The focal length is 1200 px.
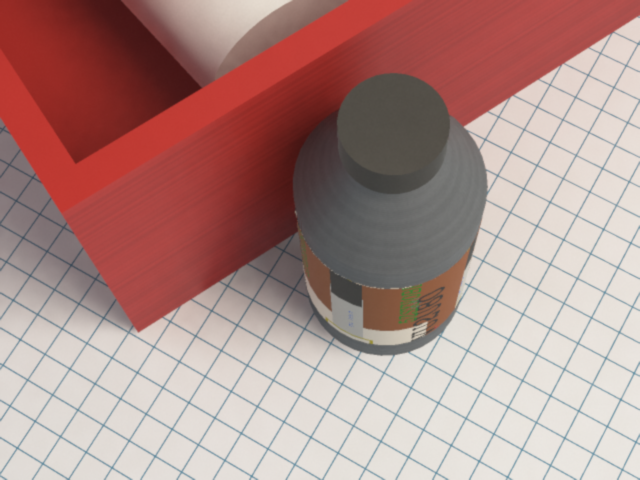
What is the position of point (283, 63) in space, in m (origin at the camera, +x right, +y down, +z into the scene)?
(-0.010, -0.050, 0.339)

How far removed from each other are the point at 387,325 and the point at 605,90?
14.3 centimetres

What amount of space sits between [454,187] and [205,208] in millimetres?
86

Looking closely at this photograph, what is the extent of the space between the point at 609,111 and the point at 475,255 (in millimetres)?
80

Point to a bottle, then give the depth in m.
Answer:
(388,215), 0.332 m

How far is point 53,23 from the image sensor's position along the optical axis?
0.481 metres

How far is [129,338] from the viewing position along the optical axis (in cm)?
43.8

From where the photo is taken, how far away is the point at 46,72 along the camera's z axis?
18.63 inches

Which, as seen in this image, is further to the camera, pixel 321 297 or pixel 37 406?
pixel 37 406

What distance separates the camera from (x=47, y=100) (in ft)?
1.539

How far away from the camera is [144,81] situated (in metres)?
0.470

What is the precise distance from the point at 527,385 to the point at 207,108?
0.544 ft

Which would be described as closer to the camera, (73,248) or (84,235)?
(84,235)

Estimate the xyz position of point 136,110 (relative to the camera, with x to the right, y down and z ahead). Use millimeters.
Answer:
(-72, -50, 466)

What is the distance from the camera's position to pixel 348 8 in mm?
345

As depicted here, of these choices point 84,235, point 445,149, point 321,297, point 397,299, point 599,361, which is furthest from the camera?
point 599,361

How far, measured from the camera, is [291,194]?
41.5 centimetres

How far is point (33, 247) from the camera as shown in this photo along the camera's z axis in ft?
1.480
